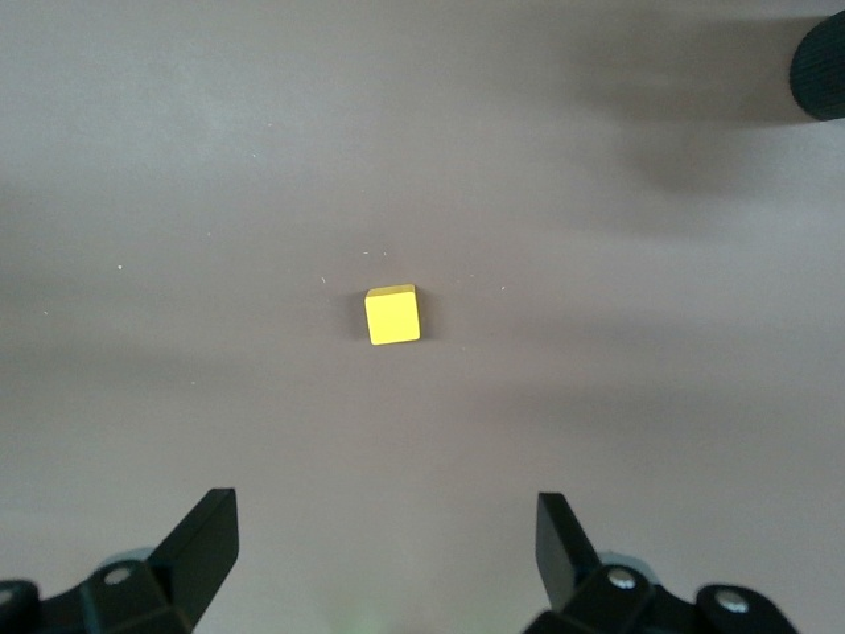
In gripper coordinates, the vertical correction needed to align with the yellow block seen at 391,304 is 3.4 cm up.
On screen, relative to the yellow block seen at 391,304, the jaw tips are lower.
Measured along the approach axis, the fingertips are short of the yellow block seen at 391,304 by 34.8 cm.
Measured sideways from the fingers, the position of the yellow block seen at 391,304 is 2.0 cm to the left.
